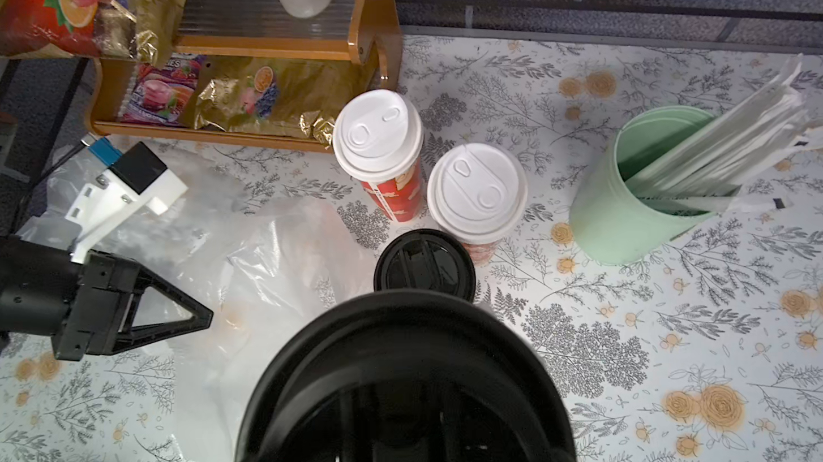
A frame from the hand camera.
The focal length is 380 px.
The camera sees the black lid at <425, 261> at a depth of 32.0 centimetres.
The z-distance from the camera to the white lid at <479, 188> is 33.2 centimetres.
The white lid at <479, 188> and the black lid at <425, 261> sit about 7.7 centimetres from each other.
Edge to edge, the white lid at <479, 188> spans 8.7 centimetres.
